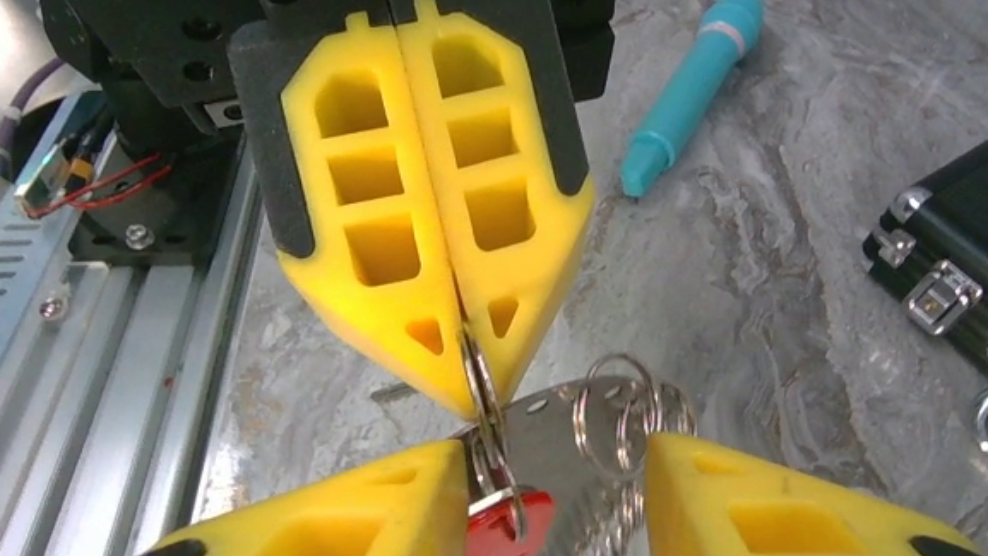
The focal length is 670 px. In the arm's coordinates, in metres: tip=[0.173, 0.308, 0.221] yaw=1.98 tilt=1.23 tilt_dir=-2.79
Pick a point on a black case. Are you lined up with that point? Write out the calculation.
Black case: pixel (983, 250)
Going straight down, the gripper lands: below the picture
Gap right in the picture ≈ 0.238 m
Gap up in the picture ≈ 0.180 m
Picture right, in the arm's axes = (cos(yaw), sin(yaw)) = (cos(1.98), sin(1.98)) = (-0.398, 0.917)
Picture up, in the arm's axes = (-sin(yaw), cos(yaw)) = (-0.917, -0.398)
Move = gap right · picture right + gap up · picture up = 0.238 · (-0.398, 0.917) + 0.180 · (-0.917, -0.398) = (-0.260, 0.147) m
Target = tip + move = (0.173, 0.308) + (-0.260, 0.147) = (-0.087, 0.455) m
Length of the move = √((-0.260)² + 0.147²) = 0.299 m
Lined up (within 0.02 m)? 0.299 ≥ 0.02, so no
